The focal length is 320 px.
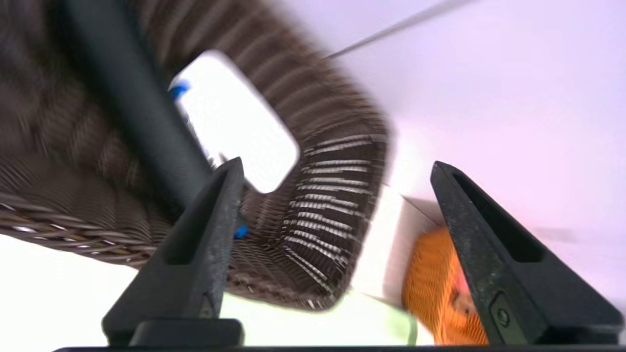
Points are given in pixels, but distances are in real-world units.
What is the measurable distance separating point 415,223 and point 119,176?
0.45 m

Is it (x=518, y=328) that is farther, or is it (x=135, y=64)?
(x=135, y=64)

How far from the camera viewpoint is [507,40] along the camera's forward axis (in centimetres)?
20.3

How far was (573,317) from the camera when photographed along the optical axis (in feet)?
0.20

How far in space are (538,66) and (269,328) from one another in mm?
344

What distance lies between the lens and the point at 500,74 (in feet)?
0.76

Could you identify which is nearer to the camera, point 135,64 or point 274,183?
point 135,64

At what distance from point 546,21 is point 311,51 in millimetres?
164

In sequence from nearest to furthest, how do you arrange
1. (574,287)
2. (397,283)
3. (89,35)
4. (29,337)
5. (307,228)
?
(574,287) → (89,35) → (29,337) → (307,228) → (397,283)

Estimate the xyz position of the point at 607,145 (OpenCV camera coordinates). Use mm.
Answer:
(244, -27, 258)

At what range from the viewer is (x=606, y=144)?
0.846 feet

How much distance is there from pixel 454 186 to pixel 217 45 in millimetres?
240

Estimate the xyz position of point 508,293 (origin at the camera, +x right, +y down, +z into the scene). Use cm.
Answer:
(4.6, 2.7, 7.4)

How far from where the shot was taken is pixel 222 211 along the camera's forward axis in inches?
3.71

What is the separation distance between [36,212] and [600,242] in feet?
1.97

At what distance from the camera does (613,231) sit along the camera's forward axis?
38.9 centimetres

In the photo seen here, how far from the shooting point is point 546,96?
234 millimetres

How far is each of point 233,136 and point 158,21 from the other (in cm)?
10.8

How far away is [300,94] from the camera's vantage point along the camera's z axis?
310 millimetres

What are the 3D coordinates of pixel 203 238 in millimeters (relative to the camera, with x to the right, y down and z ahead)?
(-28, 15, 81)

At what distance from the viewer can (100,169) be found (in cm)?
25.1

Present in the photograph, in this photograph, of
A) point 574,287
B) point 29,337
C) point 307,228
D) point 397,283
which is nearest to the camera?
point 574,287

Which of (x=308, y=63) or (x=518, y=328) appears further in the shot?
(x=308, y=63)
